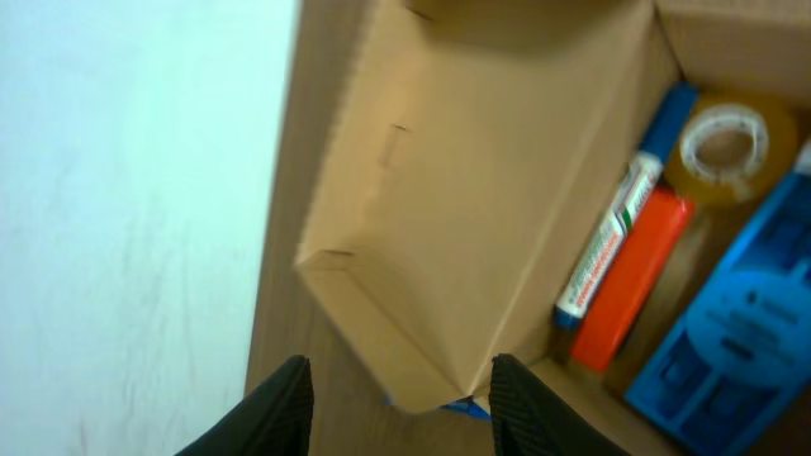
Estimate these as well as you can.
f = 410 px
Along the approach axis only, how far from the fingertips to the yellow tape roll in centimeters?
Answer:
13.6
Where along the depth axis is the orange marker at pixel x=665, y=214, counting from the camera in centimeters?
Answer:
20.8
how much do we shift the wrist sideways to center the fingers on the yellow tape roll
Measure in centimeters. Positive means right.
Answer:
16.9
